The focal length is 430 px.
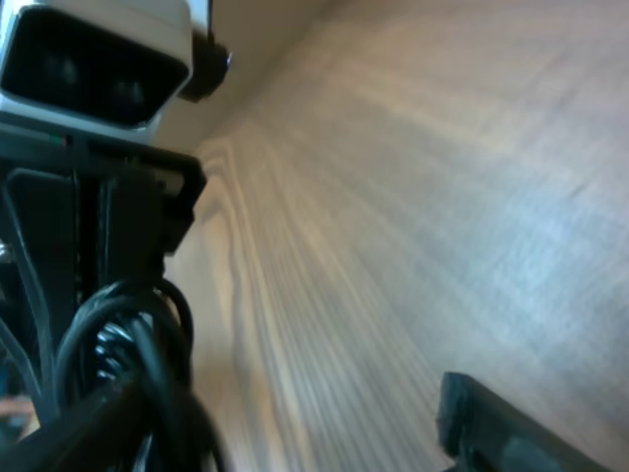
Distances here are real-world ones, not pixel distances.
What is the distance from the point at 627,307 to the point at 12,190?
0.834ft

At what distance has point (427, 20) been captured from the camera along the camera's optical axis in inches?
20.21

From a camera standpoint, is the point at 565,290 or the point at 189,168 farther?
the point at 565,290

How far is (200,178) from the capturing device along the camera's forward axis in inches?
7.16

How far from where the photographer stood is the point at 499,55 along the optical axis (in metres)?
0.382

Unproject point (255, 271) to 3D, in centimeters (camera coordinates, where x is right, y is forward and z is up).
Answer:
(-6.1, 44.7, -3.7)

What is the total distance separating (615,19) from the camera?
1.038 ft

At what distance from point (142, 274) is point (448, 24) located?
461mm

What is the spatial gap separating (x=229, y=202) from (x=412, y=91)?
0.288 m

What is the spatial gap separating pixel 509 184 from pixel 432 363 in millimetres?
132

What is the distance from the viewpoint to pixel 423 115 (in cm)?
40.7

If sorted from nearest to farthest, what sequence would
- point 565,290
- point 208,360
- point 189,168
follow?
1. point 189,168
2. point 565,290
3. point 208,360

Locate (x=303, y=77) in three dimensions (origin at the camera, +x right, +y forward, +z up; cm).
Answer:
(-1.7, 68.7, 25.3)

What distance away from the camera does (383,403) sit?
10.31 inches

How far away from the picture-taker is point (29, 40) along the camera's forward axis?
101 mm

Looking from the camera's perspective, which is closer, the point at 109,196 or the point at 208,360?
the point at 109,196

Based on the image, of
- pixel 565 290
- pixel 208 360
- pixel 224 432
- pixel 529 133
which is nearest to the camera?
pixel 565 290

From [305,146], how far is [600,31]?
1.029 ft

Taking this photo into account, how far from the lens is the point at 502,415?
2.89 inches

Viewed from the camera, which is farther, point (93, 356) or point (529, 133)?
point (529, 133)

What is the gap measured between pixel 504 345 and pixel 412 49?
0.377m

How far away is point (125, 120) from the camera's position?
0.443 feet

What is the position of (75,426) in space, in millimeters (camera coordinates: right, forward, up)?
(-38, 66, -30)
